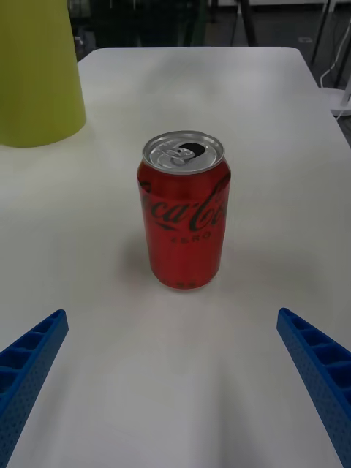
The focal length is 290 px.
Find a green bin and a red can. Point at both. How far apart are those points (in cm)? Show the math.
Green bin: pixel (37, 80), depth ~ 39.9 cm
Red can: pixel (184, 212), depth ~ 18.5 cm
Difference in the image plane ~ 28.3 cm
Depth difference = 39.9 - 18.5 = 21.4 cm
Total distance = sqrt(difference in the image plane**2 + depth difference**2) = sqrt(28.3**2 + 21.4**2) = 35.5 cm
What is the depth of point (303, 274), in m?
0.26
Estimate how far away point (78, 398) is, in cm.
19.7
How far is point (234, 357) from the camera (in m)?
0.21
